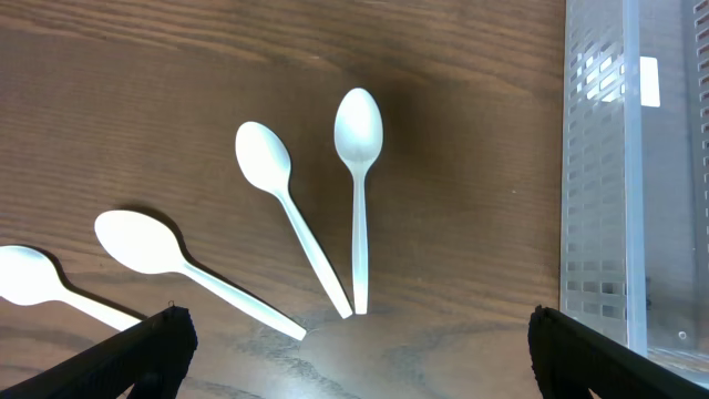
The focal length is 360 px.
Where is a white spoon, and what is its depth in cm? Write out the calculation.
Position in the image: (358, 120)
Edges: (358, 89), (358, 313)
Span in pixels = 313 − 89 = 224 px
Actual span ≈ 16.8 cm
Depth = focal length × actual span / span in pixels = 360 × 16.8 / 224 = 27.0 cm
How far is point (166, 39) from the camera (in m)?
0.297
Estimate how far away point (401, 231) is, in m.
0.272
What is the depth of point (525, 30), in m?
0.308
